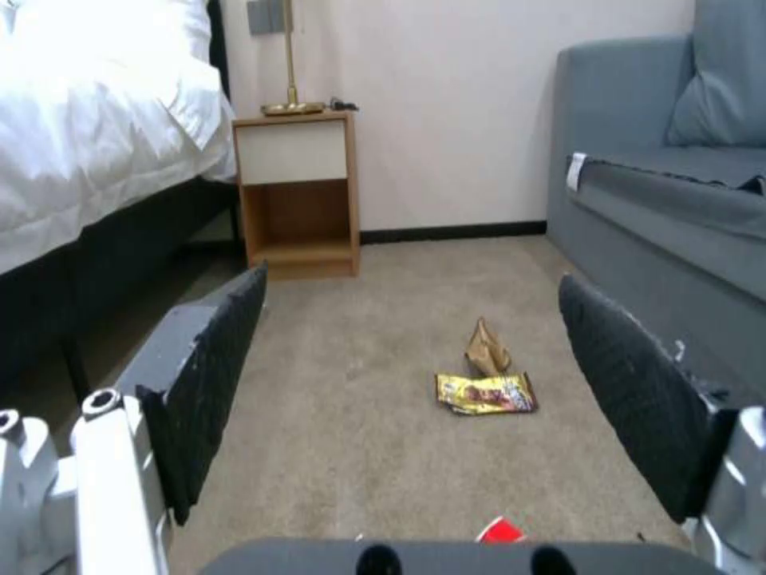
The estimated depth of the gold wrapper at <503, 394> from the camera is 841 millimeters.
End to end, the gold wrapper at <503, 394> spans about 205 millimeters.
